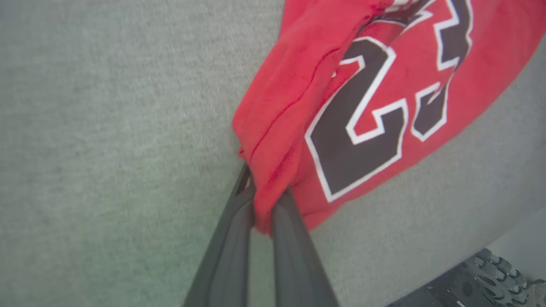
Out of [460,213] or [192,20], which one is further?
[460,213]

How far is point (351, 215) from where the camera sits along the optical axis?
0.126 m

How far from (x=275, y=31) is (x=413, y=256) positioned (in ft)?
0.565

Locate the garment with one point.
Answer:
[290,85]

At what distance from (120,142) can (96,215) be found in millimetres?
37

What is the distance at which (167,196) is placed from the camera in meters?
0.106

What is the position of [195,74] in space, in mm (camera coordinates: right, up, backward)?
(-43, 41, -117)

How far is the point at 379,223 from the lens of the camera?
0.431 feet

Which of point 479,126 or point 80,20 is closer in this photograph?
point 80,20

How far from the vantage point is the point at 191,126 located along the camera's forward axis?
11.2cm

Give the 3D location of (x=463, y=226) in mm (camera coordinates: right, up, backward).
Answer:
(140, -58, -146)

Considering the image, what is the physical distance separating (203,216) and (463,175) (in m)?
0.183

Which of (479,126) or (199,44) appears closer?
(199,44)

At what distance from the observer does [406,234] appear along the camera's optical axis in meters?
0.135

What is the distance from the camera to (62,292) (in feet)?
0.300

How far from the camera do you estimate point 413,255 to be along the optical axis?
13.5 cm

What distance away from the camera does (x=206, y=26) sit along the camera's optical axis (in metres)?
0.124

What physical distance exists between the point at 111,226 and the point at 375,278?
0.498 ft
